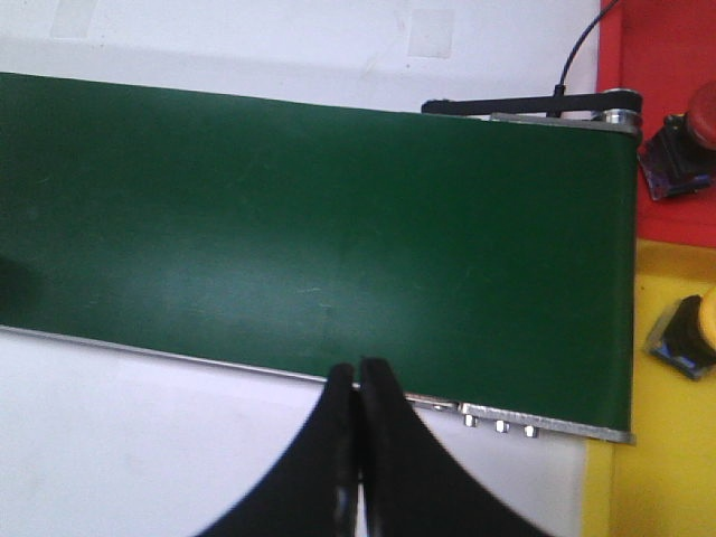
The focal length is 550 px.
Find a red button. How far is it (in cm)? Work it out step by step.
Pixel: (702, 103)
Endpoints: (702, 86), (702, 144)
Size in pixels = 144 - 86 = 58 px
Actual size ≈ 3.0 cm
Depth = focal length * actual size / size in pixels = 550 * 3.0 / 58 = 28.4 cm
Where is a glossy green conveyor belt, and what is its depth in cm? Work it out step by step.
Pixel: (257, 232)
Endpoints: (303, 371), (328, 107)
Size in pixels = sqrt((328 - 303)^2 + (371 - 107)^2) = 265 px
Actual size ≈ 14.6 cm
Depth = focal length * actual size / size in pixels = 550 * 14.6 / 265 = 30.3 cm
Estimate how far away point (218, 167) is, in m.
0.307
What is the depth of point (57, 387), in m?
0.354
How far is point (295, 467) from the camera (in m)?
0.075
